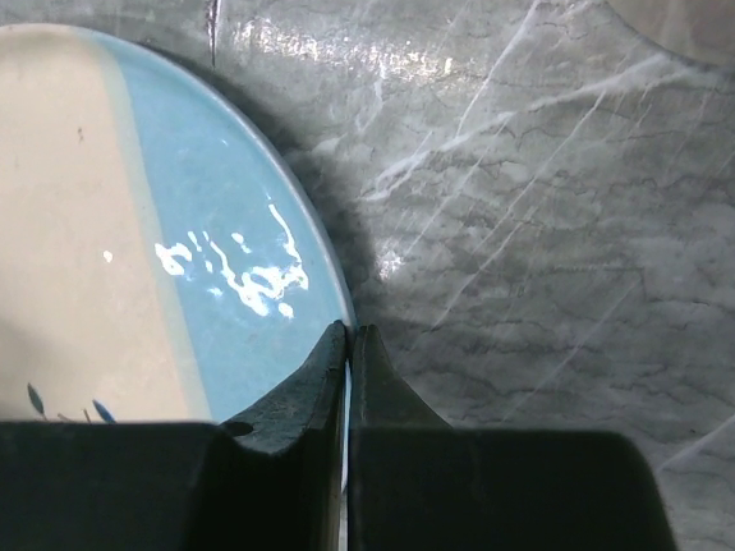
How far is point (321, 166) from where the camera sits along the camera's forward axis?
148 millimetres

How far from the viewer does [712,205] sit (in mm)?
118

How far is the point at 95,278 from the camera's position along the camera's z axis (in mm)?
175

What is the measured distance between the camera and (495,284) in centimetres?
14.0

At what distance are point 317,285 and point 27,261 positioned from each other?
11.5cm

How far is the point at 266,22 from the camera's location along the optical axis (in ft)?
0.464

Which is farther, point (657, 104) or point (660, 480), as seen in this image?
point (660, 480)

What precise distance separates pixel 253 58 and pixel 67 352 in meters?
0.130

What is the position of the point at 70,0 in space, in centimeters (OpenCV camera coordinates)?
(-9.6, -8.9, 16.0)

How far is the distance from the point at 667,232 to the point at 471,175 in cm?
5.1

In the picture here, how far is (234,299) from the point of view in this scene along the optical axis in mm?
161

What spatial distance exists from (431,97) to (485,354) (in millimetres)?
74

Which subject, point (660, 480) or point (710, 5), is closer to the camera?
point (710, 5)

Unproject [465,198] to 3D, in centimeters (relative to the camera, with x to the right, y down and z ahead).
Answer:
(2.7, -2.1, 13.7)

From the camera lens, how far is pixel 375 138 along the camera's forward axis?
5.53 inches

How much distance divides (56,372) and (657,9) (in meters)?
0.224

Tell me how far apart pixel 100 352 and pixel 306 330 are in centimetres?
8.4

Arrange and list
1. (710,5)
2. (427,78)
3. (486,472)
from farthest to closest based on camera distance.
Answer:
(427,78), (710,5), (486,472)

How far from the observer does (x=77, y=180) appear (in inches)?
6.55

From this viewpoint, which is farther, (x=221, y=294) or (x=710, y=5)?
(x=221, y=294)

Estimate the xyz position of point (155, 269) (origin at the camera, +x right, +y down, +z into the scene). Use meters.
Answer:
(-0.070, -0.002, 0.166)

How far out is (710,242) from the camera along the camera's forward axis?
4.73 inches

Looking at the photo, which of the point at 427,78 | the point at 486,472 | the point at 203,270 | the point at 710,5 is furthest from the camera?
the point at 203,270
